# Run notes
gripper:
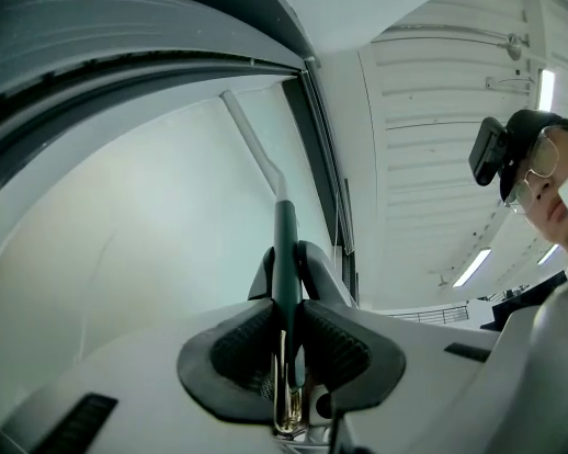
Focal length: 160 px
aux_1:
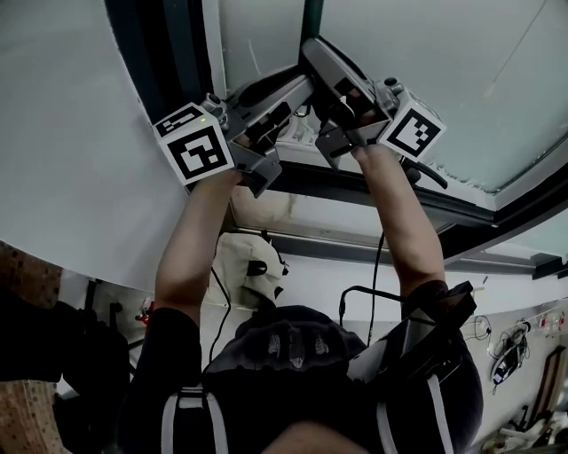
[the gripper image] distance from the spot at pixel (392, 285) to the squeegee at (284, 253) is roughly 366 cm
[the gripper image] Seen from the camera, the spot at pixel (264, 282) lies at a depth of 11 cm.
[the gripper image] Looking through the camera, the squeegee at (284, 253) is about 11 cm away.
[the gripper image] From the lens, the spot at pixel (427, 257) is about 215 cm away.
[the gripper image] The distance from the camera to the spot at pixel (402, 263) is 235 cm.
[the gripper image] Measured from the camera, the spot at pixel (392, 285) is 283 cm away.
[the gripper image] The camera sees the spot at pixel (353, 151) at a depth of 116 cm.
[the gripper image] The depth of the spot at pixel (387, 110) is 103 cm.
